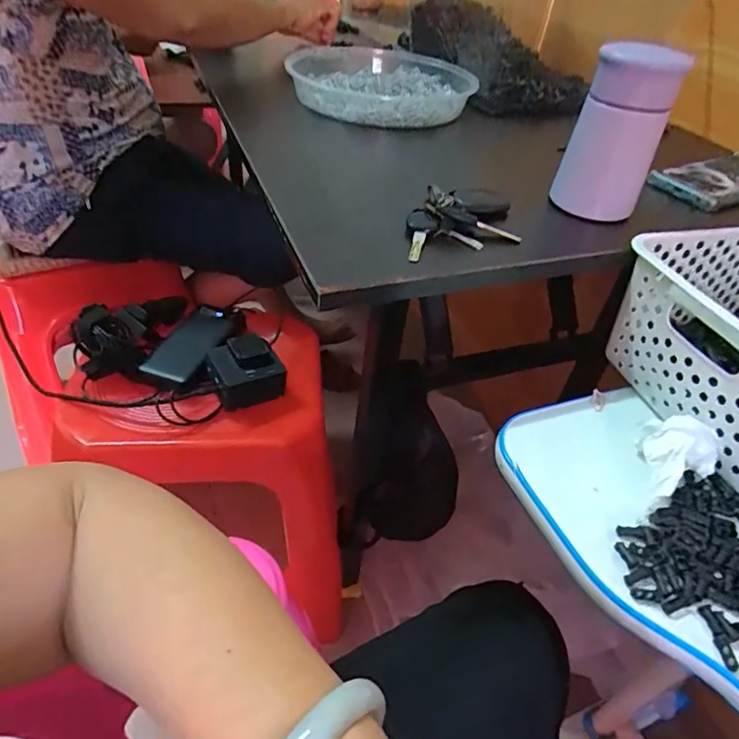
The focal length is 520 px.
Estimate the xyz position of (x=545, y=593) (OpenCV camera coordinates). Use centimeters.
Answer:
(25.0, 31.8, 73.9)

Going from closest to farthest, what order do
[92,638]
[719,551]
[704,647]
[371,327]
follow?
[92,638], [704,647], [719,551], [371,327]

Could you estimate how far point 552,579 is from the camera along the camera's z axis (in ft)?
2.43

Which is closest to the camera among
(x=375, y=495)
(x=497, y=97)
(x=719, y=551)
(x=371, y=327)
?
(x=719, y=551)

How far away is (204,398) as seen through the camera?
637mm

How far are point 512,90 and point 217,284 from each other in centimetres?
55.0

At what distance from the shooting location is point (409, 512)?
79.0cm

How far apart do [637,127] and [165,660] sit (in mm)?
500

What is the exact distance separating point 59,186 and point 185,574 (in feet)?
2.27

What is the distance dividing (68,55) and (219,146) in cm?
93.5

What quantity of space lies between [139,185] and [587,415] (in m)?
0.71

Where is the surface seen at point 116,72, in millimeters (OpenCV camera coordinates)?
(-383, -449, 788)

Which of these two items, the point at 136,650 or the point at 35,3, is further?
the point at 35,3

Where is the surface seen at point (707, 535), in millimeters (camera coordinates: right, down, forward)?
(222, 109, 343)

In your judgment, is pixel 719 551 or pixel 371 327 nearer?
pixel 719 551

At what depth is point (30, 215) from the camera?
2.425 ft

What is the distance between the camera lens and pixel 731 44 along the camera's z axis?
75.1 cm

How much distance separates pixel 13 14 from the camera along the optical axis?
2.149ft

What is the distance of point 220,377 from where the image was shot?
63.6 cm

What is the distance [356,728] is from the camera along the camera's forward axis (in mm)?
188

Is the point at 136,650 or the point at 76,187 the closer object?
the point at 136,650

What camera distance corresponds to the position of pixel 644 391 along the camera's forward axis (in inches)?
17.34
